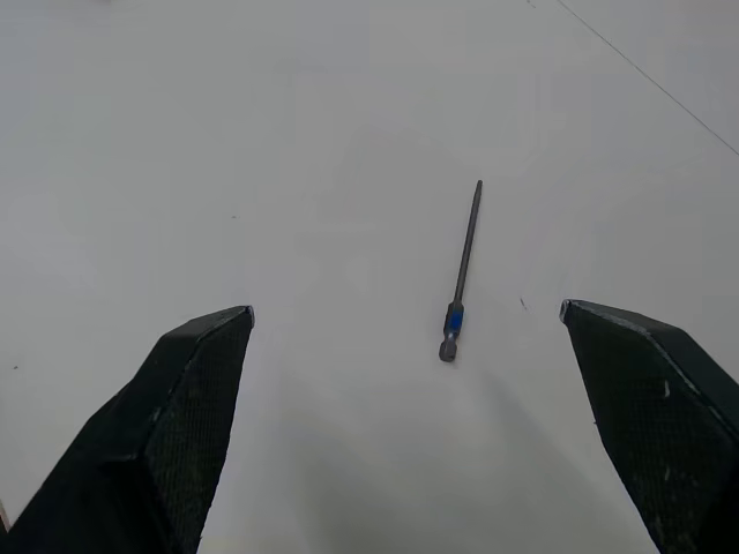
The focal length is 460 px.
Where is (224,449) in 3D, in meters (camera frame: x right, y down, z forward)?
(-0.026, 0.031, 0.083)

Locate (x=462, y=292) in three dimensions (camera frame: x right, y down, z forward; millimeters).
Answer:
(40, 6, 190)

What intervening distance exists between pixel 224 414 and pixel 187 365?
0.063ft

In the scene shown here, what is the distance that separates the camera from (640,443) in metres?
0.073

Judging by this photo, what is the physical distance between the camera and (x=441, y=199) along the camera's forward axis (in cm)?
21.6

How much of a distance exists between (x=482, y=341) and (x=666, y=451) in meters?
0.113

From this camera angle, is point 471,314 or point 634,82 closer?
point 471,314

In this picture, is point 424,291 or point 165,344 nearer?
point 165,344

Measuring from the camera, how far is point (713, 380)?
2.50 inches

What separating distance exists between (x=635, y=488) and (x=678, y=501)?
10 millimetres

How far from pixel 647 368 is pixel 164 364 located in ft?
0.246

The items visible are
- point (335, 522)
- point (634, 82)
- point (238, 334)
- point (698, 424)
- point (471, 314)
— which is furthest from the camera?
point (634, 82)

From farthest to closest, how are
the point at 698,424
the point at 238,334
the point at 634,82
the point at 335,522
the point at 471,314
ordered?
the point at 634,82 > the point at 471,314 > the point at 335,522 > the point at 238,334 > the point at 698,424

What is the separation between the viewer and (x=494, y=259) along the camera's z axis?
0.201m

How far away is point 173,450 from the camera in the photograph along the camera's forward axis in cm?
6.3

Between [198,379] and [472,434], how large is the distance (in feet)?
0.380

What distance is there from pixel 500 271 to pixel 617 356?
0.391 feet

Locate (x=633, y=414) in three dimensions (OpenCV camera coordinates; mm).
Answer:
(44, 23, 75)

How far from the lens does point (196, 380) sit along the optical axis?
0.231ft

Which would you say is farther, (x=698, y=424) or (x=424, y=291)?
(x=424, y=291)

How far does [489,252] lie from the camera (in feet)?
0.664

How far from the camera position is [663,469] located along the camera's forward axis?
6.8 cm

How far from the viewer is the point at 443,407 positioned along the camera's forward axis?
0.164 m
